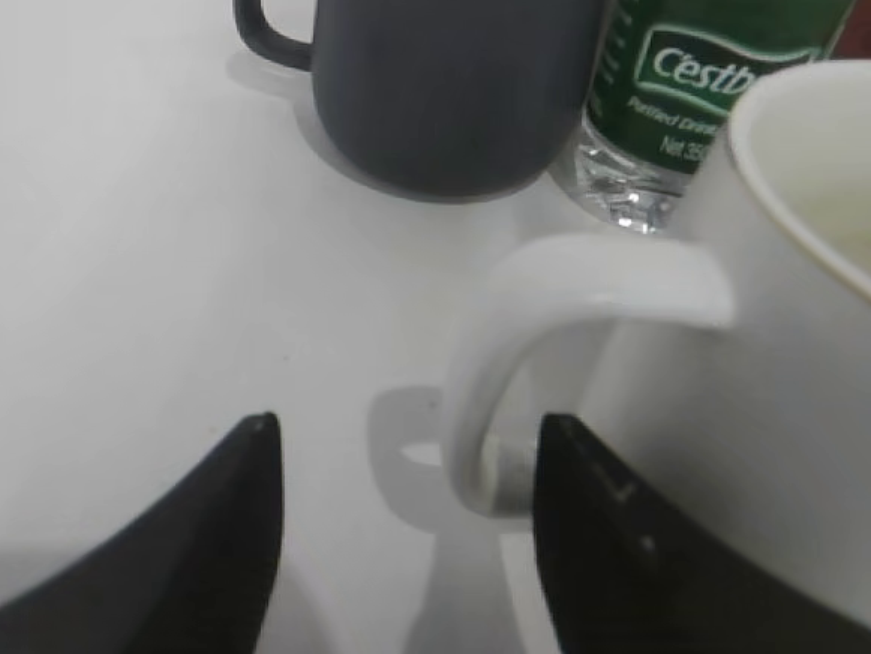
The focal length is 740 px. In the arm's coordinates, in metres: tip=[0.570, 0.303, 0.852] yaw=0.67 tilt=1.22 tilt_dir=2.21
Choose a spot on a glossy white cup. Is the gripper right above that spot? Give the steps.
Glossy white cup: pixel (751, 384)
Where the gripper would land: (388, 557)
Error right in the image: about 0.039 m
Error up in the image: about -0.008 m, ignoring height (the point only appears above the landing spot because of the viewpoint)
Image right, in the arm's axes = (cos(yaw), sin(yaw)) = (cos(0.67), sin(0.67)) = (0.784, 0.621)
Image up, in the arm's axes = (-sin(yaw), cos(yaw)) = (-0.621, 0.784)
Move = error right * image right + error up * image up = 0.039 * (0.784, 0.621) + (-0.008) * (-0.621, 0.784) = (0.036, 0.018) m
New position = tip + move = (0.570, 0.303) + (0.036, 0.018) = (0.606, 0.321) m
Distance to move = sqrt(0.036^2 + 0.018^2) = 0.040 m
Lined up (within 0.02 m)? 0.040 >= 0.02, so no
